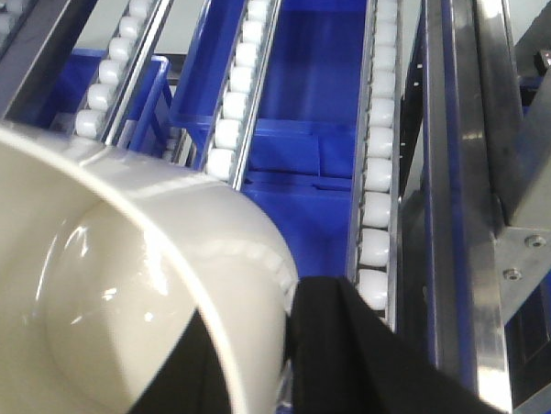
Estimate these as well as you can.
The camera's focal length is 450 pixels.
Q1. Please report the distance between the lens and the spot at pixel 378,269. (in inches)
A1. 14.1

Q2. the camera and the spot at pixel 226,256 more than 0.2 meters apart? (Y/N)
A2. N

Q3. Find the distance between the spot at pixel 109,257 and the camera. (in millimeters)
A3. 177

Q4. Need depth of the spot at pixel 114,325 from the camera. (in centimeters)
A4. 18.0

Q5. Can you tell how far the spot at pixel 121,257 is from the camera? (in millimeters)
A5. 176

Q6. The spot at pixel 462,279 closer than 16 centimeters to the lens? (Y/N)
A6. N

